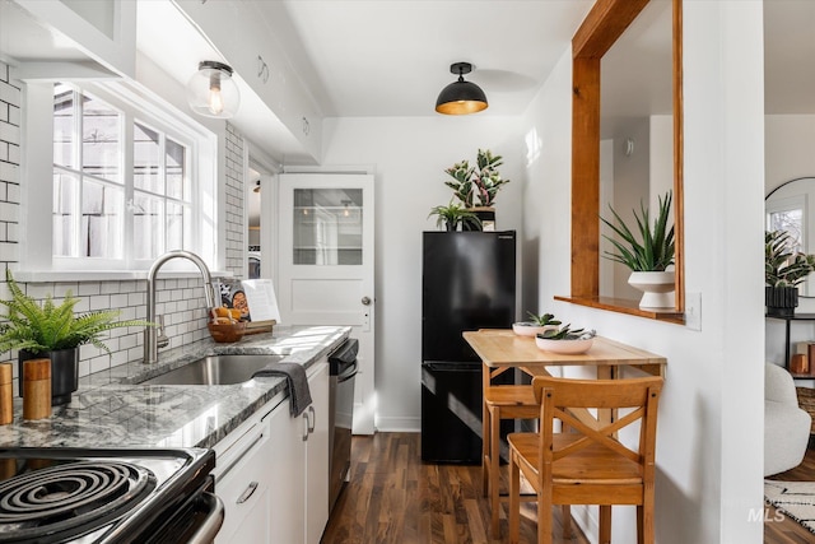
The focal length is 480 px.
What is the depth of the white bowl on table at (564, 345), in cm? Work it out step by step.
Edge pixels: (535, 343), (592, 345)
True span ≈ 22.3 cm
Apparent span = √((592 − 535)² + (345 − 343)²) = 57 px
Depth = focal length × true span / apparent span = 480 × 22.3 / 57 = 187.8 cm
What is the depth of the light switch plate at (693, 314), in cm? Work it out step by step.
Edge pixels: (693, 292), (693, 330)
True span ≈ 12.1 cm
Apparent span = 330 − 292 = 38 px
Depth = focal length × true span / apparent span = 480 × 12.1 / 38 = 152.8 cm
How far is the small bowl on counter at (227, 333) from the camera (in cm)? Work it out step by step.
Edge pixels: (208, 330), (243, 330)
True span ≈ 16.9 cm
Apparent span = 243 − 208 = 35 px
Depth = focal length × true span / apparent span = 480 × 16.9 / 35 = 231.8 cm
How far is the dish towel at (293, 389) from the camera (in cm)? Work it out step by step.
Edge pixels: (266, 366), (309, 408)
True span ≈ 21.0 cm
Apparent span = √((309 − 266)² + (408 − 366)²) = 60 px
Depth = focal length × true span / apparent span = 480 × 21.0 / 60 = 168.0 cm
